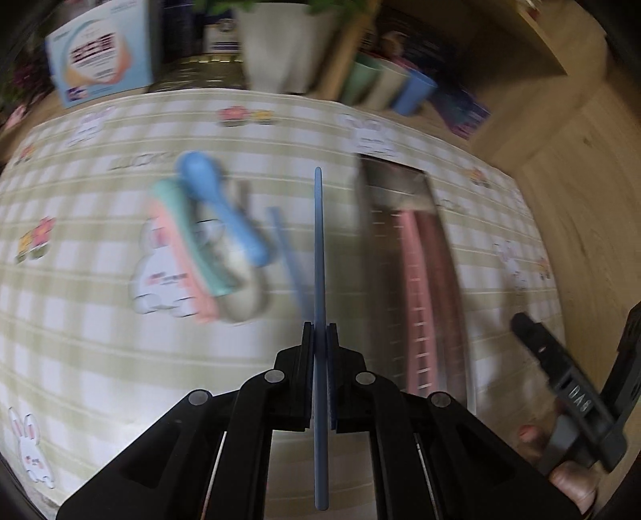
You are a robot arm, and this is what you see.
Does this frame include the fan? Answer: no
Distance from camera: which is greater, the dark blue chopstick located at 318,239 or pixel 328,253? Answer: pixel 328,253
